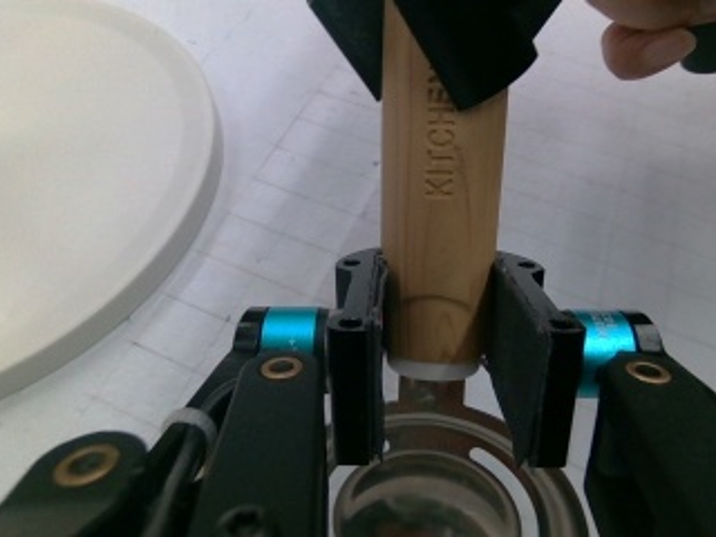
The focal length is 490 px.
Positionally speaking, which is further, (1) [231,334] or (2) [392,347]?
(1) [231,334]

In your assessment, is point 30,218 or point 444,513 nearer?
point 444,513

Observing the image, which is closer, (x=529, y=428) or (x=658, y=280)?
(x=529, y=428)

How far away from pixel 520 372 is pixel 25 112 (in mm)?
219

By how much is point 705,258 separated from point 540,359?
16.3 centimetres

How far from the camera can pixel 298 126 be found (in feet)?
0.713

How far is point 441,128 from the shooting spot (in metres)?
0.085

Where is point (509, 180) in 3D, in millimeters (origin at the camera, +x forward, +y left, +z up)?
(203, -64, 38)

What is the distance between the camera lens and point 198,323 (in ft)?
0.554

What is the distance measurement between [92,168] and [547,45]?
0.225 meters

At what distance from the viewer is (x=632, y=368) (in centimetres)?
6.3

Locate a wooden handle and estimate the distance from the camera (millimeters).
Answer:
(446, 202), 87 millimeters

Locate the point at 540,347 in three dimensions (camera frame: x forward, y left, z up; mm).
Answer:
(67, -26, -11)

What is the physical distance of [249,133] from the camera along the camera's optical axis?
0.215 m

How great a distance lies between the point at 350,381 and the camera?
7.0 cm

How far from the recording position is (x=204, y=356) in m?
0.163

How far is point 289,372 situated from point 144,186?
14.6 cm

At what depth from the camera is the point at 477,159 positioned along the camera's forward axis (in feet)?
0.278
